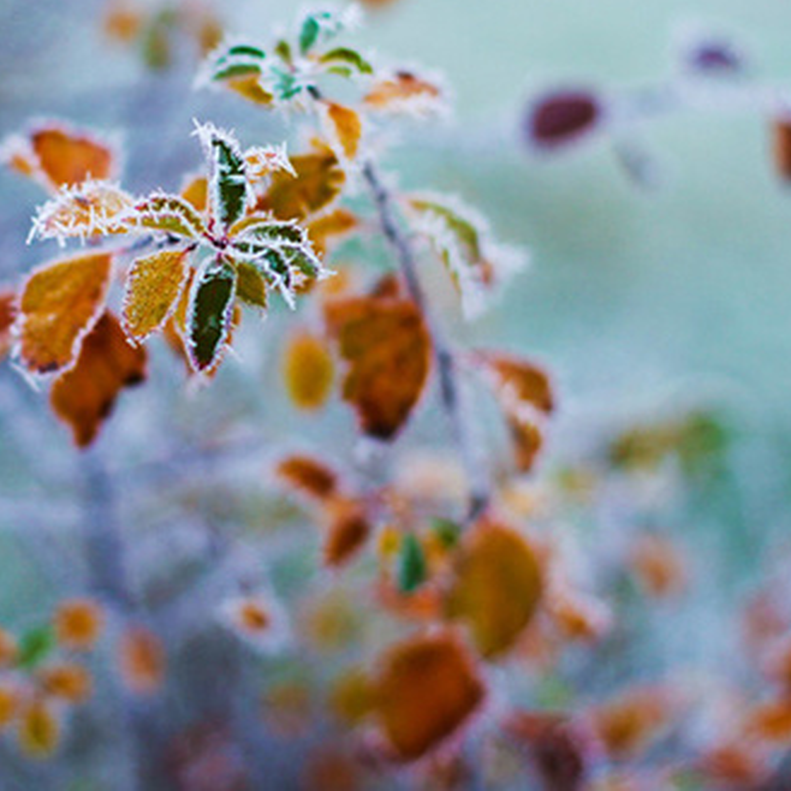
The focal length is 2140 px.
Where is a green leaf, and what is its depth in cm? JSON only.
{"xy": [210, 313], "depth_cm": 31.4}
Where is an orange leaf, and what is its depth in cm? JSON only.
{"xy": [381, 359], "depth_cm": 36.3}
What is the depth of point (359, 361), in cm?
36.3
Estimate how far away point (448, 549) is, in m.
0.400
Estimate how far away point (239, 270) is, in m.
0.317
